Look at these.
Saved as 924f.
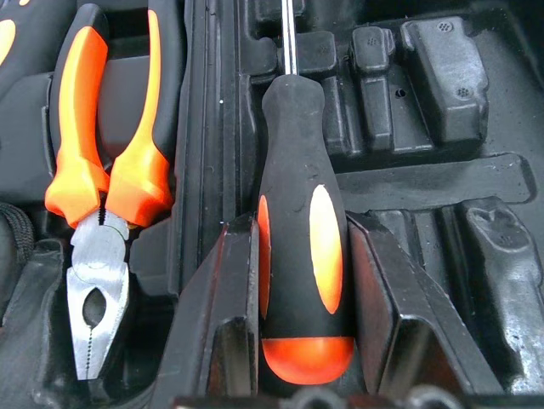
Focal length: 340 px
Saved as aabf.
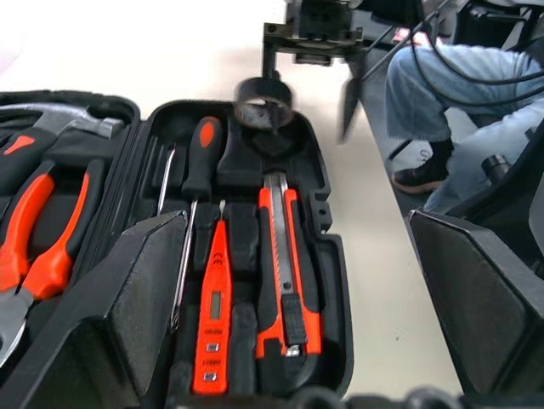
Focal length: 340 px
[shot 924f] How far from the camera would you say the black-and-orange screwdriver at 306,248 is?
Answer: From where the picture was taken, the black-and-orange screwdriver at 306,248 is about 7.4 centimetres away.
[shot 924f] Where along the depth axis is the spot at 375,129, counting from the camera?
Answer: The camera sees the spot at 375,129 at a depth of 11.3 centimetres.
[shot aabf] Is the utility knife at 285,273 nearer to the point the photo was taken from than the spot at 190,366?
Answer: no
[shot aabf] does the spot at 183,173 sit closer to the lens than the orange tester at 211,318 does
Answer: no
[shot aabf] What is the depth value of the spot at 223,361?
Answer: The camera depth at the spot at 223,361 is 17.1 centimetres.
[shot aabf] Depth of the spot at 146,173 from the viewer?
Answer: From the lens, the spot at 146,173 is about 24.5 centimetres away.
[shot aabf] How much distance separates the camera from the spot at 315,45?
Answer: Measured from the camera, the spot at 315,45 is 25.8 centimetres away.
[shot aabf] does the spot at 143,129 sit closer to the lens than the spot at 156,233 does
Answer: no
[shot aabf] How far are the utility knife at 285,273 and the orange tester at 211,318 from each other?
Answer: Measured point to point, the utility knife at 285,273 and the orange tester at 211,318 are 5.3 centimetres apart.
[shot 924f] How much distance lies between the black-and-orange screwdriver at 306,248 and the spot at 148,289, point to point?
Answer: The vector from the black-and-orange screwdriver at 306,248 to the spot at 148,289 has a length of 5.6 centimetres.
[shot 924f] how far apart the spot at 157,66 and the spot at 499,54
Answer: The real-world distance between the spot at 157,66 and the spot at 499,54 is approximately 13.4 centimetres.
